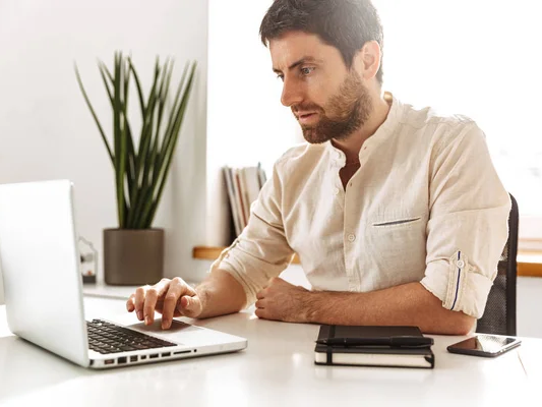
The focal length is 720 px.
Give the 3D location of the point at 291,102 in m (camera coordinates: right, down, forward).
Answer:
(0.05, -0.25, 1.79)

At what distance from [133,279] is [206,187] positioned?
46cm

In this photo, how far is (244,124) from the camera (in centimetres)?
307

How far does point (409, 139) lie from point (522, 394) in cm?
88

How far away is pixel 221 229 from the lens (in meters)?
2.98

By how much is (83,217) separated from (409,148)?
1884 mm

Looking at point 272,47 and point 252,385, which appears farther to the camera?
point 272,47

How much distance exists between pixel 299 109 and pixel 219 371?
2.94 ft

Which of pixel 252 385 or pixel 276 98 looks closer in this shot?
pixel 252 385

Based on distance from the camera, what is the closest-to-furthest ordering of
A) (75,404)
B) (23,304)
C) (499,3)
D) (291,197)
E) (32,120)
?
(75,404), (23,304), (291,197), (499,3), (32,120)

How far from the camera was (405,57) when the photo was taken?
285 cm

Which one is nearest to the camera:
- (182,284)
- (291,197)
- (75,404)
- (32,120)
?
(75,404)

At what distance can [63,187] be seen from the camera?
1.01 meters

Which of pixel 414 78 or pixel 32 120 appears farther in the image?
pixel 32 120

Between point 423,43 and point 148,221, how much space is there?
129 centimetres

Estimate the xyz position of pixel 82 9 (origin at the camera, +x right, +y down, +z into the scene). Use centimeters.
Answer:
(-85, -87, 325)

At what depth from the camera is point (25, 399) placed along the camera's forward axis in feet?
3.07

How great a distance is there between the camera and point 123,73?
2.99m

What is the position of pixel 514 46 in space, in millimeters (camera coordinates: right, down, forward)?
(902, -583, 2684)

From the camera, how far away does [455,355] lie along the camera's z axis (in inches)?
47.9

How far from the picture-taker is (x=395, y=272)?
5.64 feet

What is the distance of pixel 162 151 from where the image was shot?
2808 mm

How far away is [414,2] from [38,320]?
2135 mm
